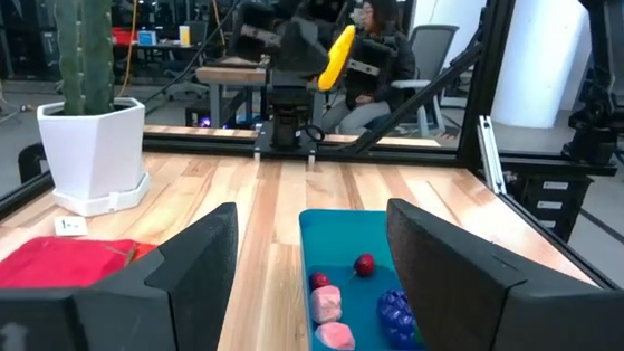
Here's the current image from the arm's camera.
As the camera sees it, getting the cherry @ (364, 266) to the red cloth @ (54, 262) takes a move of 34.1 cm to the left, 0.4 cm up and 0.0 cm forward.
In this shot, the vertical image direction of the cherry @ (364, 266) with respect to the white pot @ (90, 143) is down.
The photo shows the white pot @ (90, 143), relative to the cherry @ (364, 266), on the left.
